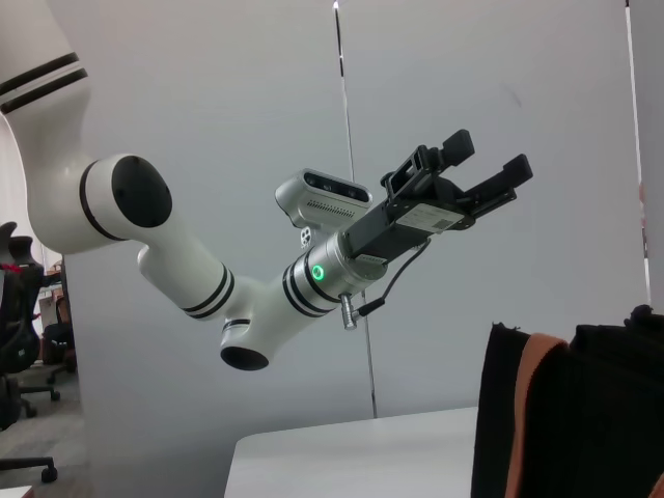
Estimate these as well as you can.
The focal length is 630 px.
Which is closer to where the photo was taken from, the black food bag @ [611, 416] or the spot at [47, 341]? black food bag @ [611, 416]
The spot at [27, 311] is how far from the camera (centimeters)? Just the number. 310.6
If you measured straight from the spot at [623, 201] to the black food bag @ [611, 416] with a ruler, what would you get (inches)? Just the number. 24.8
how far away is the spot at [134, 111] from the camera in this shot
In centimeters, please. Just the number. 84.7
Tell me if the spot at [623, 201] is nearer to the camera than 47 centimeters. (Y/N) N
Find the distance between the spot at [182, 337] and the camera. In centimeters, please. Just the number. 86.4
